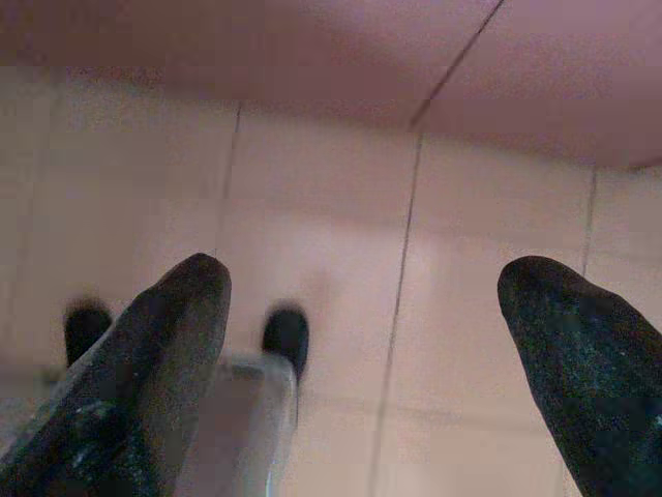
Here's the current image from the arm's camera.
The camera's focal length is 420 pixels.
[INFO] the point at (179, 350) depth: 71 millimetres
[INFO] the point at (367, 304) depth estimate: 660 millimetres
[INFO] spatial distance the point at (427, 419) to the point at (333, 304): 237 millimetres
[INFO] farther item, the point at (651, 357) vs the point at (333, 304): the point at (333, 304)
